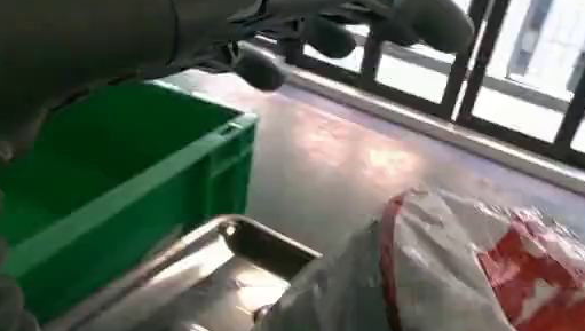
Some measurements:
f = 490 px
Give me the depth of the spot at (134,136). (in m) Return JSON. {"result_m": 0.507}
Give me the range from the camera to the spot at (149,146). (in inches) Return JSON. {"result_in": 19.9}
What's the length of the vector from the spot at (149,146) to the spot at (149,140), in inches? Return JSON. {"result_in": 0.2}
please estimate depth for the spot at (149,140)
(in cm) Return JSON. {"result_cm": 50.3}
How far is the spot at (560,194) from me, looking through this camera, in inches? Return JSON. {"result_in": 100.4}
